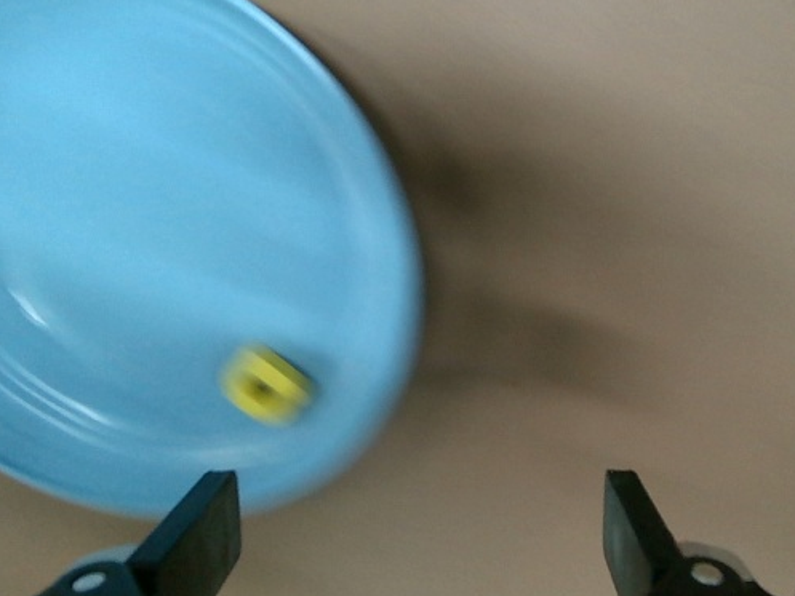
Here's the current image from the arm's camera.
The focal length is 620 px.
The forward offset of the blue plate at 120,178 from the gripper's fingertips along the approach axis is 0.048 meters.
The vertical component of the blue plate at 120,178's offset from the gripper axis, in the wrist image, is 0.082 meters up.
The left/right gap between the gripper fingers and the blue plate at 120,178 measures 0.104 meters left.
